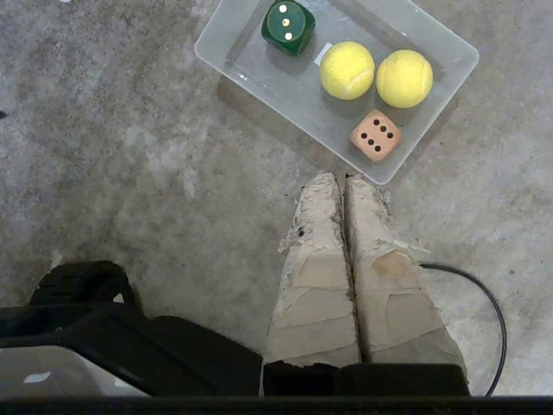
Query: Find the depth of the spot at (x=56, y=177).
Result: About 0.554 m
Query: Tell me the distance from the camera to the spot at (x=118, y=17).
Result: About 0.504 m
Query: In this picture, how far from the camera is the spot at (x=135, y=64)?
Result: About 0.511 m
